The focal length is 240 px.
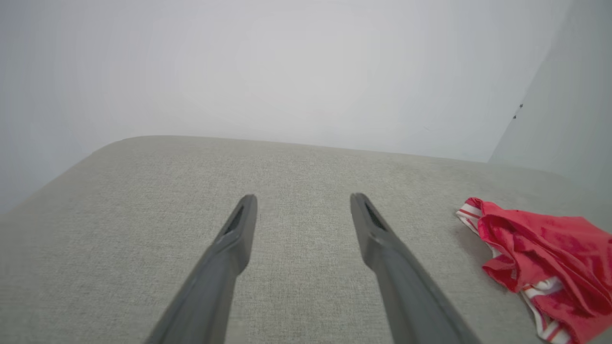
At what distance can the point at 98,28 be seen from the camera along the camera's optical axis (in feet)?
1.676

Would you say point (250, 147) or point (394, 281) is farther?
point (250, 147)

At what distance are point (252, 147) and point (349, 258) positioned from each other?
11.51 inches

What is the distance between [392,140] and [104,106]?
2.630 ft

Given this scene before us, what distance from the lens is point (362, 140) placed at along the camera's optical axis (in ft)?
2.317

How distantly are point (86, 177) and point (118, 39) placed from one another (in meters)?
0.373

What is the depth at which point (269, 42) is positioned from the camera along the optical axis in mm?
556

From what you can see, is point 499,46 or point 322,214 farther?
point 499,46

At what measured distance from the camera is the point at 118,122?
0.628m

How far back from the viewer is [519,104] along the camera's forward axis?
2.232 ft

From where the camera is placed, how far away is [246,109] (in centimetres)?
63.5

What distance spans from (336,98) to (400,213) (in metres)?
0.407

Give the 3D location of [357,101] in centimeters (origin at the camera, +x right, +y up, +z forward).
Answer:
(14.4, 17.2, 64.7)

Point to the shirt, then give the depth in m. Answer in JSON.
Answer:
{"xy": [550, 248], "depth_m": 0.226}

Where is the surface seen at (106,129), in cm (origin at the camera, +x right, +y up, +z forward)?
(-54.5, 9.4, 63.5)

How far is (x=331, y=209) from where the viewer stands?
309 millimetres

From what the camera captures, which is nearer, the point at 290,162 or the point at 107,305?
the point at 107,305

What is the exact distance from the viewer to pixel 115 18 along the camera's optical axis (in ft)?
1.651
